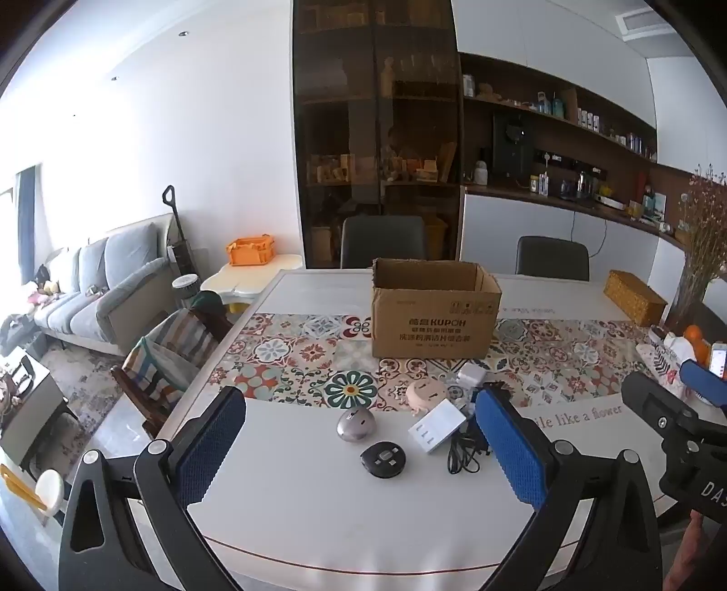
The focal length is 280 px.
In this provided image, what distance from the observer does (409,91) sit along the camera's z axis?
1062 mm

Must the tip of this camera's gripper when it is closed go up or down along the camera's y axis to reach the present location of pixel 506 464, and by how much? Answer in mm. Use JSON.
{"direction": "down", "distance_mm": 19}

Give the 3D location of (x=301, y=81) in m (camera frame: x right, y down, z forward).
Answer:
(-0.298, -1.151, 1.039)

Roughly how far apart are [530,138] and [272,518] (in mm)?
1973

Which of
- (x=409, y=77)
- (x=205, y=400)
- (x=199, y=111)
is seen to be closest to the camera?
(x=205, y=400)

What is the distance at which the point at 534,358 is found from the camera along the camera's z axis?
50.9cm

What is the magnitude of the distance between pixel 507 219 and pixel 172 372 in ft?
4.74

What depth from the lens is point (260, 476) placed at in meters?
0.32

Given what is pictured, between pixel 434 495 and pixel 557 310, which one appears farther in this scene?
pixel 557 310

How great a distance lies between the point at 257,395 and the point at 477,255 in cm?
121.8

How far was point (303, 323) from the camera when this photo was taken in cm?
66.0

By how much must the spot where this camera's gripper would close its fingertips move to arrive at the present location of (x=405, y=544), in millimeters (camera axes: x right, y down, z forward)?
(53, 241, 107)

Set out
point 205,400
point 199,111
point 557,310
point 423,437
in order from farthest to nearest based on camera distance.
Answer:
point 199,111, point 557,310, point 205,400, point 423,437

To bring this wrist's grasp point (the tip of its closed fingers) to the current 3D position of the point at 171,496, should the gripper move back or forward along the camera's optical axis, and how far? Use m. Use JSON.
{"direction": "back", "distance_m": 0.084}

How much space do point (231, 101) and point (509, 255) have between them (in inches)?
79.00

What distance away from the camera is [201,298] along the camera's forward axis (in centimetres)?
65.3

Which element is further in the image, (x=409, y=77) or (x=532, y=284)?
(x=409, y=77)

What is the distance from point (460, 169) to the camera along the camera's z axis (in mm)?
1203

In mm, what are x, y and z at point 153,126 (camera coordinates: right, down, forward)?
(-1680, -1484, 1423)

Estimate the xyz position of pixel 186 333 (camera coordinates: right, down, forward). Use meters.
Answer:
(-0.426, 0.060, 0.587)

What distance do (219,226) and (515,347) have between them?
2.01m

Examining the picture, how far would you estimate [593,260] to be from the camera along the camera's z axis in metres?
1.17

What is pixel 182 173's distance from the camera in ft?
5.36

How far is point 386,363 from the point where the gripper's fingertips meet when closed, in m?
0.41

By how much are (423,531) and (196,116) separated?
7.881 ft

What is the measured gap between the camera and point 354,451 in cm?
36.4

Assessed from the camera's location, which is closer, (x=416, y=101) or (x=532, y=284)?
(x=532, y=284)
